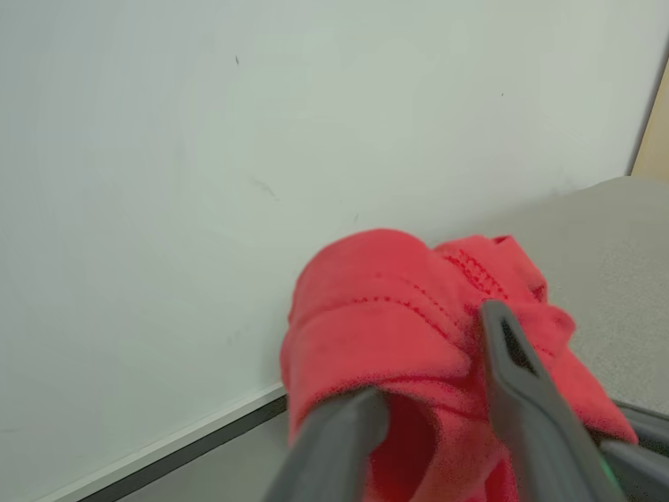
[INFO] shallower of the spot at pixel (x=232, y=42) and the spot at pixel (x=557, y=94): spot at pixel (x=232, y=42)
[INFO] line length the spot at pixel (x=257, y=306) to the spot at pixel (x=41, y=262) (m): 0.278
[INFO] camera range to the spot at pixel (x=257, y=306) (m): 0.721
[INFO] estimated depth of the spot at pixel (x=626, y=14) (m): 1.049
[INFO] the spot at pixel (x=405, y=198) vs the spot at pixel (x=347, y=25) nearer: spot at pixel (x=347, y=25)
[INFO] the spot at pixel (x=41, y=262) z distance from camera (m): 0.538
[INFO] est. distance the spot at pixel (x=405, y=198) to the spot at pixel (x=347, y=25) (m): 0.308
